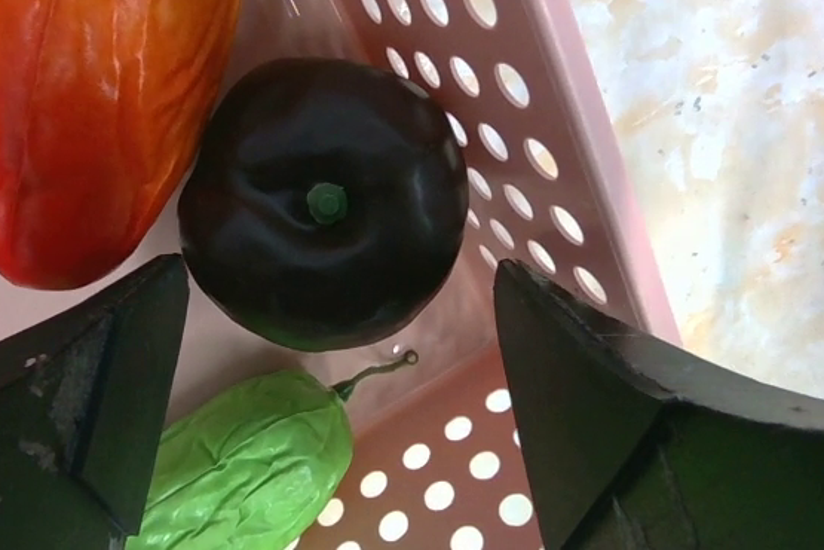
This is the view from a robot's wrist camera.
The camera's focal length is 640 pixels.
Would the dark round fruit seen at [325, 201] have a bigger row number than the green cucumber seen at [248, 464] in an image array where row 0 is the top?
no
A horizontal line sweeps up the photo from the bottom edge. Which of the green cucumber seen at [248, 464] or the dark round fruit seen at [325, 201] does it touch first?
the green cucumber
